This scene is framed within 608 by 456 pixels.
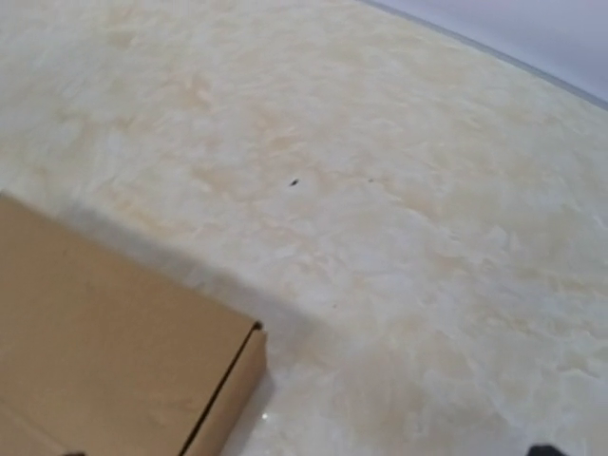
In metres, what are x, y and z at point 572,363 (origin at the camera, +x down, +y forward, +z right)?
(0.081, 0.263, 0.165)

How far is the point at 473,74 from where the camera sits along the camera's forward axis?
1.362ft

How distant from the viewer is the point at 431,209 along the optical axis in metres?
0.325

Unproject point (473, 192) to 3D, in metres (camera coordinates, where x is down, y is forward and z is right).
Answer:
(-0.026, 0.336, 0.125)

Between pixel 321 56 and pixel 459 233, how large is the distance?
20.6 cm

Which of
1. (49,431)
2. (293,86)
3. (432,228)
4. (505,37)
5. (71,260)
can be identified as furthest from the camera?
(505,37)

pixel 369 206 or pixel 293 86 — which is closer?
pixel 369 206

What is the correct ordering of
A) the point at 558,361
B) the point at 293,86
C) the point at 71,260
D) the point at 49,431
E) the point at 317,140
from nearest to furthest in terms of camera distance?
the point at 49,431
the point at 71,260
the point at 558,361
the point at 317,140
the point at 293,86

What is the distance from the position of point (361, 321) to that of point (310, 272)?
0.144 ft

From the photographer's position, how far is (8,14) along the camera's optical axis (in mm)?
460

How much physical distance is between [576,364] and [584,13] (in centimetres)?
31.7

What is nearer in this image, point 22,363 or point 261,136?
point 22,363

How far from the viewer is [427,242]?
310 millimetres

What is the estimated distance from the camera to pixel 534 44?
433 mm

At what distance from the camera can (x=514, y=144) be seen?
14.40 inches

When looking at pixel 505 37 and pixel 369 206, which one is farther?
pixel 505 37

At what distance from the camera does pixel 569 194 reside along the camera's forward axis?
0.339 metres

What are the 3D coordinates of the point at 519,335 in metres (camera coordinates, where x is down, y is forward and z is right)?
(0.065, 0.274, 0.133)

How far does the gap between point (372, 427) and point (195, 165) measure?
21.1cm

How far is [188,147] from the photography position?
1.150 feet

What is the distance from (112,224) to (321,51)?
0.791 ft

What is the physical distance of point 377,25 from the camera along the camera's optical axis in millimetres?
452

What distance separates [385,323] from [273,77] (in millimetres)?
231
